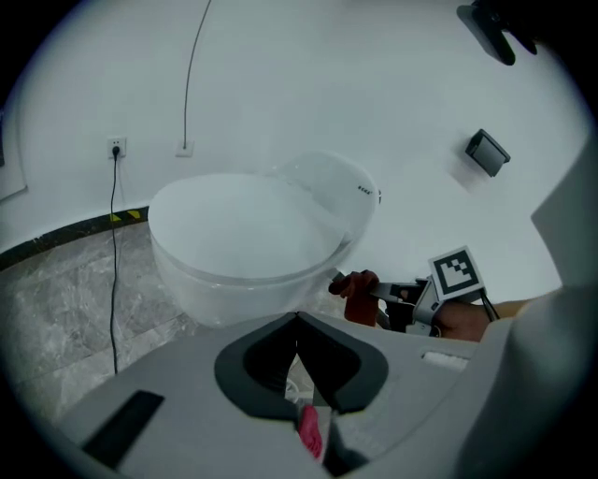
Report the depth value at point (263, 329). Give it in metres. 0.074 m
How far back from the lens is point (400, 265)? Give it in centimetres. 66.5 cm
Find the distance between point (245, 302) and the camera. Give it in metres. 0.207 m
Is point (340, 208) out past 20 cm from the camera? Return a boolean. true
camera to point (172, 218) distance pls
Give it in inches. 6.8 in
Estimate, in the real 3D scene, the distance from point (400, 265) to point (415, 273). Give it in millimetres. 99 mm
